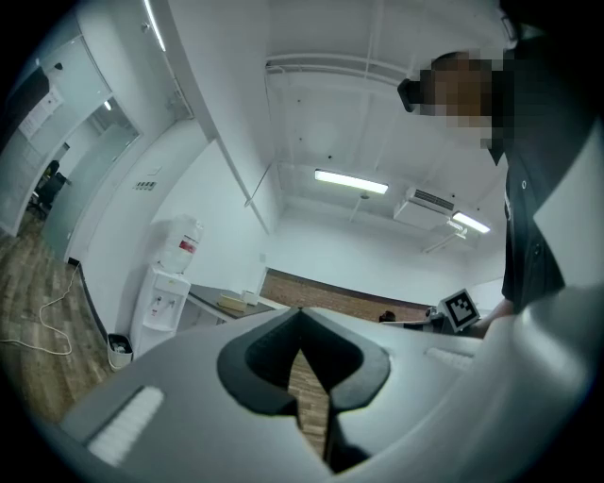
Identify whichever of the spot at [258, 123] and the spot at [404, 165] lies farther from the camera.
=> The spot at [404, 165].
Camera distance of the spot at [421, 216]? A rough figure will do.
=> 7 ft.
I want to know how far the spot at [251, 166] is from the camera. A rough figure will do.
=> 6 ft.
